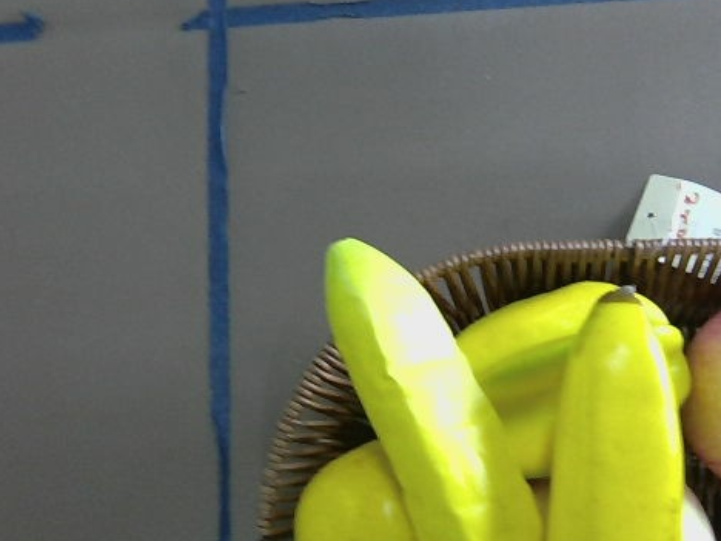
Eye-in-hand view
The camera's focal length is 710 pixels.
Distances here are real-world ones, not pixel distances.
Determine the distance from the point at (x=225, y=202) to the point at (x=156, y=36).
about 7.6 cm

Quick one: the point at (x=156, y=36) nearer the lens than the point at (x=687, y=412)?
no

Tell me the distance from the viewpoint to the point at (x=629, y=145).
about 29.7 cm

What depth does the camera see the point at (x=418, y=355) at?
about 16.9 cm

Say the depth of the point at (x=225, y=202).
about 30.8 cm

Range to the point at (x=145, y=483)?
about 30.7 cm

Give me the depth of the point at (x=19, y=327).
about 31.1 cm

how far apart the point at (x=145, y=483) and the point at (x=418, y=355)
about 18.7 cm

